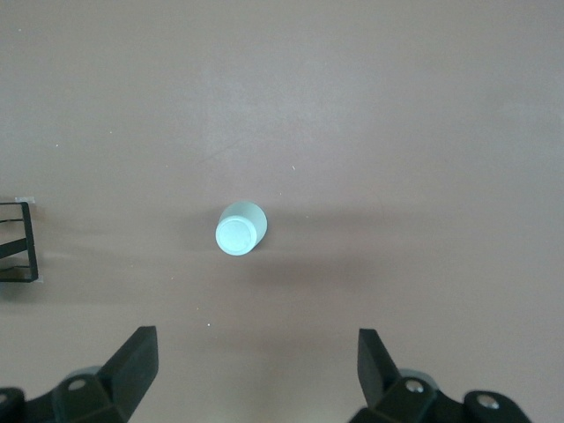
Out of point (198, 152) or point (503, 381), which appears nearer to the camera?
point (198, 152)

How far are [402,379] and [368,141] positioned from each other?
1.474ft

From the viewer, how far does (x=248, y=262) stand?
0.55 metres

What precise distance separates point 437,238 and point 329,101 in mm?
275

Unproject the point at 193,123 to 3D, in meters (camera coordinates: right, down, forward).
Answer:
(-0.138, -0.135, 0.517)

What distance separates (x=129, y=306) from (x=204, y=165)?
26.9 cm

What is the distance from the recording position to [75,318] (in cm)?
56.9

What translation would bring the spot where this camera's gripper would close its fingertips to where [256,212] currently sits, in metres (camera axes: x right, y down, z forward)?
(-0.030, -0.060, 0.349)

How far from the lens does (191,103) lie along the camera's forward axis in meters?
0.51

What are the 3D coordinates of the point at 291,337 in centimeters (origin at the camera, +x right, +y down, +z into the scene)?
(1.2, 21.0, 57.2)

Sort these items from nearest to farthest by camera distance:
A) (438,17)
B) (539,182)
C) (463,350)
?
(438,17) < (539,182) < (463,350)

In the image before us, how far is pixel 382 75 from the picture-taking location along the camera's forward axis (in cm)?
50.3

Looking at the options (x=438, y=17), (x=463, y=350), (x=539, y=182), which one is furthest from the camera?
(x=463, y=350)

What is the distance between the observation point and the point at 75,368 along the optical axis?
0.58 metres

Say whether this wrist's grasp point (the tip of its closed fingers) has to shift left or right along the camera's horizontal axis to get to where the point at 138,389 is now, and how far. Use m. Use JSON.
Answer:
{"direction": "left", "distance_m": 0.045}

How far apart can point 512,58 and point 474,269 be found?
1.064ft

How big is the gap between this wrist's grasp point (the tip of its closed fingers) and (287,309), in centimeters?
41.3

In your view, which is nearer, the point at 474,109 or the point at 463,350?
the point at 474,109

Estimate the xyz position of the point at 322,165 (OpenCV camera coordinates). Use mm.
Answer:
(60, -73, 525)

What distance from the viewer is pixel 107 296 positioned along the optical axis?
1.847 ft

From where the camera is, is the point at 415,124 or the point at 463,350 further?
the point at 463,350

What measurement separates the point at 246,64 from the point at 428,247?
0.40m

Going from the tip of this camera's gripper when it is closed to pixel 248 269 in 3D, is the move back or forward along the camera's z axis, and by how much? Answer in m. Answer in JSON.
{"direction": "forward", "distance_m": 0.390}

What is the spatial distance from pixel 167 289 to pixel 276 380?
0.24 meters

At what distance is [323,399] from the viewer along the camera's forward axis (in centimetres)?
59.1

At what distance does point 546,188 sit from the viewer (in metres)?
0.53

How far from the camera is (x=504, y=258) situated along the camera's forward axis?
0.55 m
